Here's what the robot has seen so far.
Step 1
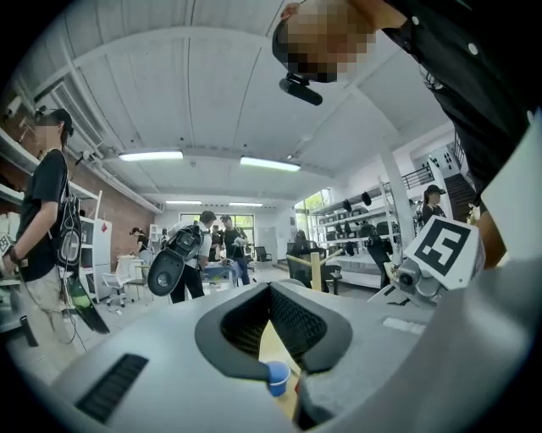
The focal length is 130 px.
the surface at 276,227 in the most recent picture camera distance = 6.30 m
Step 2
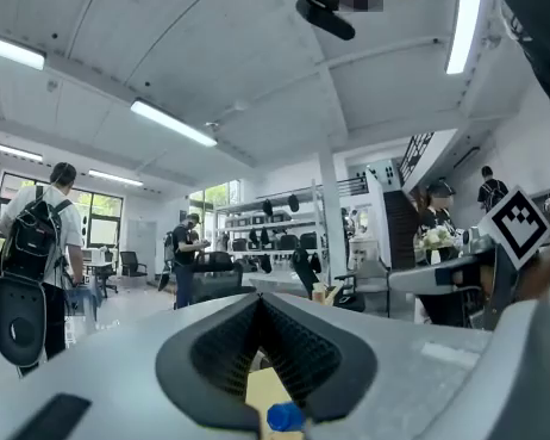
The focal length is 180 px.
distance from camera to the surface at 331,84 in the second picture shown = 1.65 m
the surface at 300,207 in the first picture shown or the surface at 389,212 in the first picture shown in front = The surface at 389,212 in the first picture shown
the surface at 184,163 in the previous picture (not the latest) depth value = 2.63 m
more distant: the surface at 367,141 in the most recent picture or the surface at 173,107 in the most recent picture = The surface at 367,141 in the most recent picture
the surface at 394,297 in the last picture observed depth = 2.96 m
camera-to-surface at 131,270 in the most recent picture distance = 4.00 m
